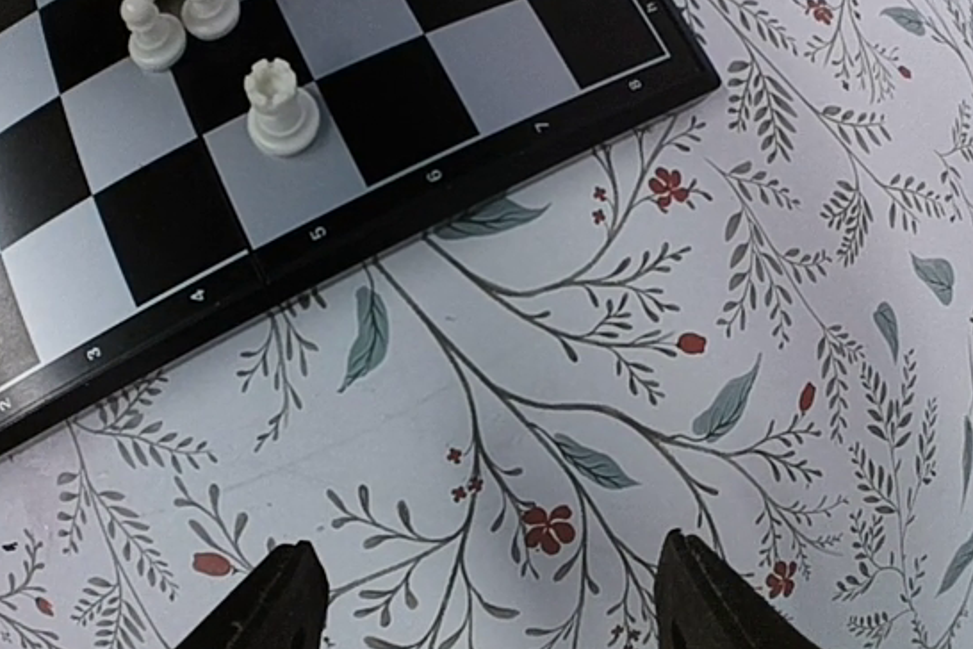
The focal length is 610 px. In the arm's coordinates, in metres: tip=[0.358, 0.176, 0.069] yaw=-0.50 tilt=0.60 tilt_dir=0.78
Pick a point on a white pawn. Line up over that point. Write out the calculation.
White pawn: pixel (212, 11)
Spot straight below the gripper: (440, 489)
Gap right in the picture ≈ -0.060 m
Gap up in the picture ≈ 0.122 m
Picture right, in the arm's axes = (cos(yaw), sin(yaw)) = (cos(-0.50), sin(-0.50)) = (0.878, -0.479)
Picture up, in the arm's axes = (-sin(yaw), cos(yaw)) = (0.479, 0.878)
Move = gap right × picture right + gap up × picture up = -0.060 × (0.878, -0.479) + 0.122 × (0.479, 0.878) = (0.006, 0.136) m
New position = tip + move = (0.358, 0.176) + (0.006, 0.136) = (0.364, 0.312) m
Distance to move = √(0.006² + 0.136²) = 0.136 m
Lined up before the move (within 0.02 m)? 0.136 ≥ 0.02, so no
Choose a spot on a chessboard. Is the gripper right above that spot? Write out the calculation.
Chessboard: pixel (102, 221)
Spot straight below the gripper: (440, 489)
Gap right in the picture ≈ -0.087 m
Gap up in the picture ≈ 0.069 m
Picture right, in the arm's axes = (cos(yaw), sin(yaw)) = (cos(-0.50), sin(-0.50)) = (0.878, -0.479)
Picture up, in the arm's axes = (-sin(yaw), cos(yaw)) = (0.479, 0.878)
Move = gap right × picture right + gap up × picture up = -0.087 × (0.878, -0.479) + 0.069 × (0.479, 0.878) = (-0.043, 0.102) m
New position = tip + move = (0.358, 0.176) + (-0.043, 0.102) = (0.315, 0.278) m
Distance to move = √((-0.043)² + 0.102²) = 0.111 m
Lined up (within 0.02 m)? 0.111 ≥ 0.02, so no
